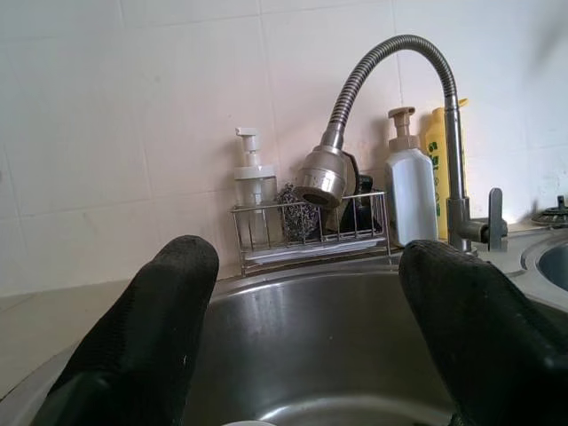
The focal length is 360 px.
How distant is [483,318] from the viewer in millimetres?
66

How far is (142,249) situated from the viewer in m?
0.520

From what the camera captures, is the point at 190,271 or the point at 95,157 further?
the point at 95,157

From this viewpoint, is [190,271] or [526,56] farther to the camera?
[526,56]

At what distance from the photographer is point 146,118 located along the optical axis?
1.653 feet

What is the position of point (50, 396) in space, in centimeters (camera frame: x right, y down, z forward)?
(-3.6, 2.8, 5.6)

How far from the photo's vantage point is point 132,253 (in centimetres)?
52.0

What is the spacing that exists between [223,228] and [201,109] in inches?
6.82

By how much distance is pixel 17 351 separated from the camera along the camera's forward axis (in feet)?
1.064

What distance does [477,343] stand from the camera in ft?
0.220

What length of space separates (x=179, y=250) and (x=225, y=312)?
33.4cm

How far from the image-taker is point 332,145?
11.42 inches

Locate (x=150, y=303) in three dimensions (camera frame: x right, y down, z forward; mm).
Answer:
(-25, 17, 67)

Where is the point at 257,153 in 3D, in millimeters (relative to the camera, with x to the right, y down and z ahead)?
(-35, -82, 481)

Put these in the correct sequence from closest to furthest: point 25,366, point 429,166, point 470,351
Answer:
point 470,351, point 25,366, point 429,166

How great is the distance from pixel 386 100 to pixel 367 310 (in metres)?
0.303

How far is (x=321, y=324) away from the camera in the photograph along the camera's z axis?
438mm

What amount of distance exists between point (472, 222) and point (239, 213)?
0.954ft

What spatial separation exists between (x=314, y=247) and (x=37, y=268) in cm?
39.7

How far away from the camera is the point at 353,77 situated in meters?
0.323

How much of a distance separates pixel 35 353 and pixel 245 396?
8.24 inches

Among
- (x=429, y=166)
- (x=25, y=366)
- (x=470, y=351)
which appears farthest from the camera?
(x=429, y=166)

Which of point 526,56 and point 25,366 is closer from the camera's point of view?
point 25,366
